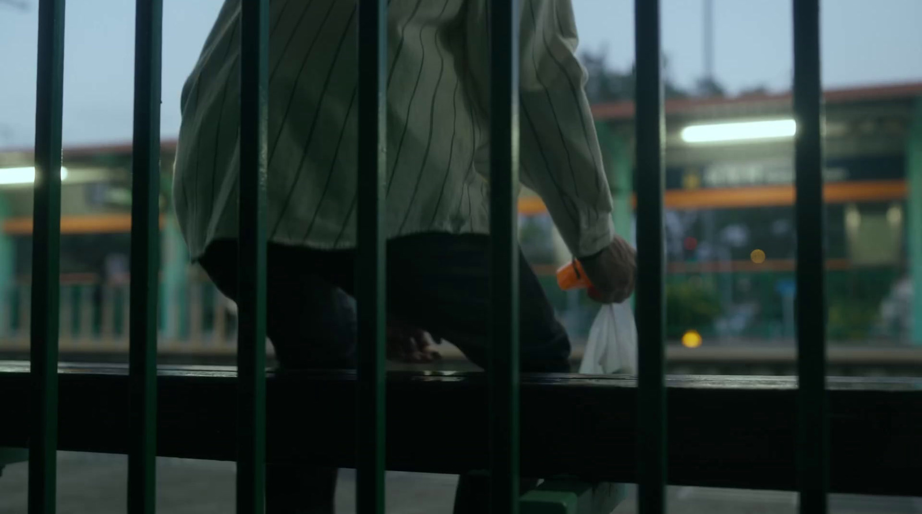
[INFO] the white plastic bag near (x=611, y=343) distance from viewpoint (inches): 74.2
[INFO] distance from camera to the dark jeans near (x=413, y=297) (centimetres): 170.8
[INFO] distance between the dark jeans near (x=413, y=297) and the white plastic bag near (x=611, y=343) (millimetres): 344
